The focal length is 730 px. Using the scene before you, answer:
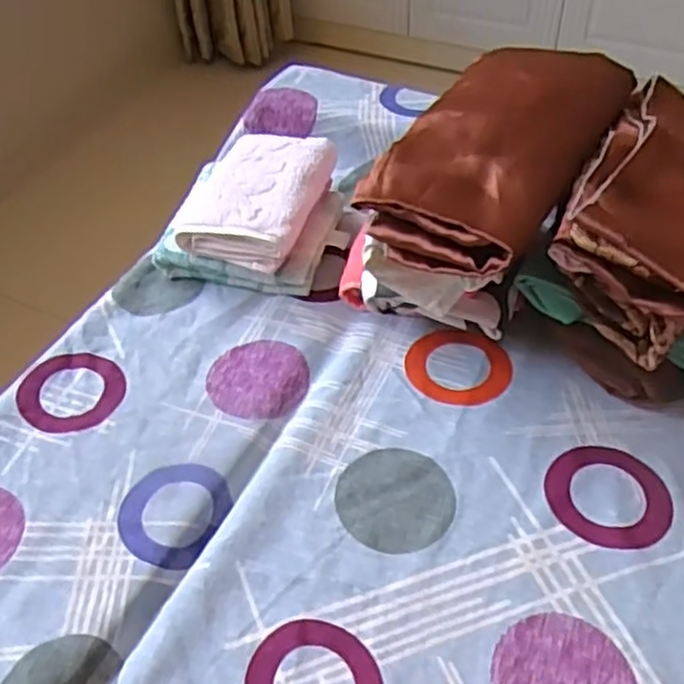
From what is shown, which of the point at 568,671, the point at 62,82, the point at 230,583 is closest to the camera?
the point at 568,671

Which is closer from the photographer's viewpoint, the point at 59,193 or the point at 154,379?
the point at 154,379

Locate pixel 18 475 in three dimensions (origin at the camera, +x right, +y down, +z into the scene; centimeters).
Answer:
(-27.3, 11.3, 61.7)

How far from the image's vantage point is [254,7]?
169.8 cm

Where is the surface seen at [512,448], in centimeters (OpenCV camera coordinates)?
(14.3, 8.9, 61.1)

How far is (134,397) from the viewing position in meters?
0.67

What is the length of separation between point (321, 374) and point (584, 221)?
27.3 cm

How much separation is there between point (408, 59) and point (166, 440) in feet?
4.51

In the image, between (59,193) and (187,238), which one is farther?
(59,193)

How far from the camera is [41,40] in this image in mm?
1648

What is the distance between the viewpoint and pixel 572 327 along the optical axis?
64.1 cm

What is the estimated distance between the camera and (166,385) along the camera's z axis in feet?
2.21

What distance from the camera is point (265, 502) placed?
58.6 cm

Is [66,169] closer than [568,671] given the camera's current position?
No

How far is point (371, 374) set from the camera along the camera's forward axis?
666 millimetres

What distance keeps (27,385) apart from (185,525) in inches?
8.65

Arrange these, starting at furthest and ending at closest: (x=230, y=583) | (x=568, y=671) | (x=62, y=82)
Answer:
(x=62, y=82) → (x=230, y=583) → (x=568, y=671)

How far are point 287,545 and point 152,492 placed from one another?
126mm

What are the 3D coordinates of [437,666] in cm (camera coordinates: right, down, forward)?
(6.5, 22.1, 49.8)

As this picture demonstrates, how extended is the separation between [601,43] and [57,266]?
55.80 inches

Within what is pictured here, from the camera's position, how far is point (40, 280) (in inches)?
74.87

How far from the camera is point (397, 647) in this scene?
508mm

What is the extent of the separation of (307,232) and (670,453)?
1.299 ft
